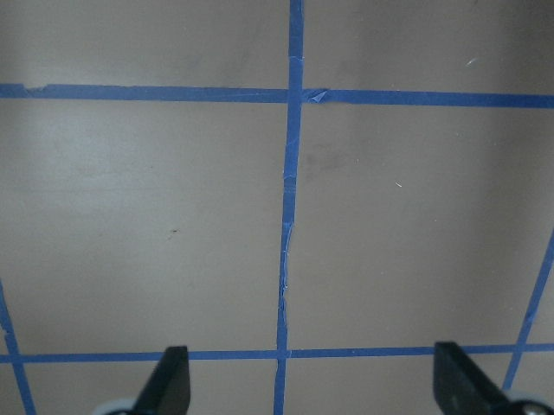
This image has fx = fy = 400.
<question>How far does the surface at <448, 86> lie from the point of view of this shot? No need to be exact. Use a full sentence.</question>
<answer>The distance between the lens and the surface at <448, 86> is 29 centimeters.</answer>
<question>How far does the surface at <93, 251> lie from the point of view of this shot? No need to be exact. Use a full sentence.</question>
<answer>The distance between the lens and the surface at <93, 251> is 33 centimeters.</answer>
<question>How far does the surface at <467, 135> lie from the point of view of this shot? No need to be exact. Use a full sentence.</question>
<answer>The distance between the lens and the surface at <467, 135> is 31 centimeters.</answer>
